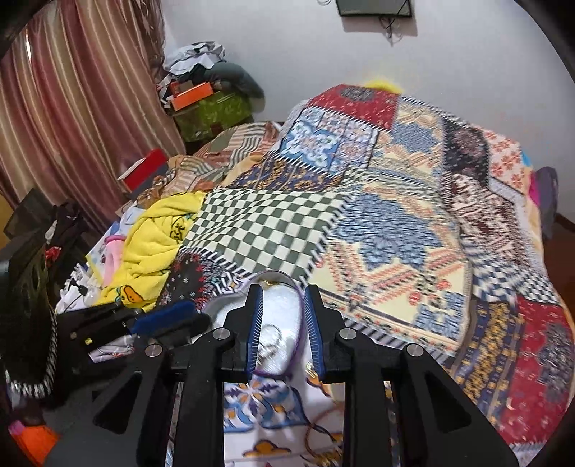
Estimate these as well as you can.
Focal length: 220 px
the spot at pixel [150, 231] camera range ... 444 millimetres.
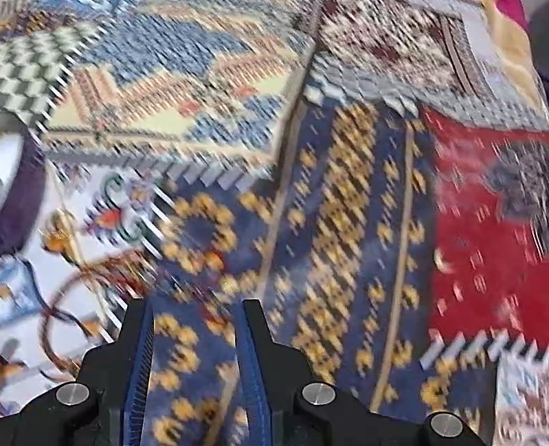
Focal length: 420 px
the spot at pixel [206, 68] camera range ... 278 millimetres.
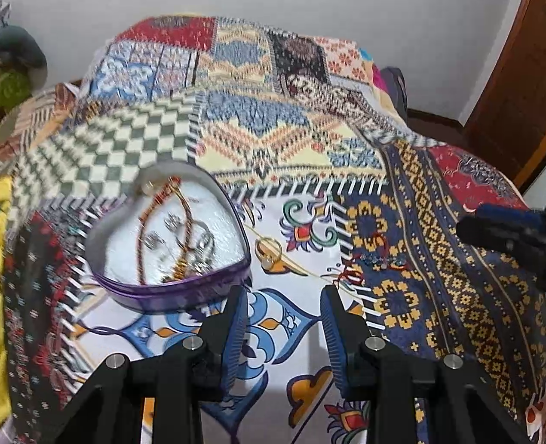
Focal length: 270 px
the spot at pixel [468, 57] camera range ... 1235 millimetres.
